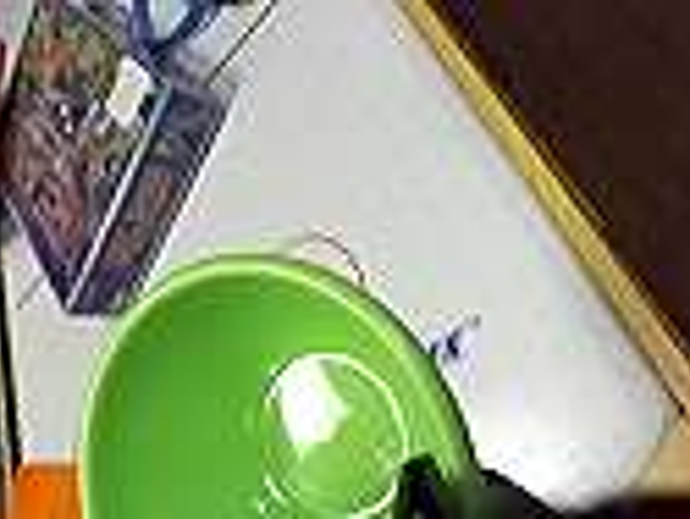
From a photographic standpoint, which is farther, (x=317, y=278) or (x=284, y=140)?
(x=284, y=140)

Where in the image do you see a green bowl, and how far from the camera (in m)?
(251, 400), 0.167 m

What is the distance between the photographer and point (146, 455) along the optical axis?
0.526ft

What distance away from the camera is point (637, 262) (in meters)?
0.91

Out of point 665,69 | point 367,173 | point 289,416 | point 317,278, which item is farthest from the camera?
point 665,69

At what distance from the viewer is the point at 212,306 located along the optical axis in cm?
14.9

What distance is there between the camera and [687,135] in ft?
2.90

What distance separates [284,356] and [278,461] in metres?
0.04

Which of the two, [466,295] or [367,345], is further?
[466,295]

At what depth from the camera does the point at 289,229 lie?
423 mm

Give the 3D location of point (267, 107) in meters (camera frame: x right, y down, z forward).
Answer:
(-0.071, -0.140, 0.464)

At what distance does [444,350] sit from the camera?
0.32 meters

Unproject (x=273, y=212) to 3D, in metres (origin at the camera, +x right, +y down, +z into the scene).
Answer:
(-0.062, -0.041, 0.439)

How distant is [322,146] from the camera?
0.41 m

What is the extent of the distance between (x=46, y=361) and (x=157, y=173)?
0.35m

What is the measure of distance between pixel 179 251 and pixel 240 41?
220 mm

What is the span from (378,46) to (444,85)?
7.5 centimetres

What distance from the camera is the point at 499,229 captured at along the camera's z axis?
0.31 metres
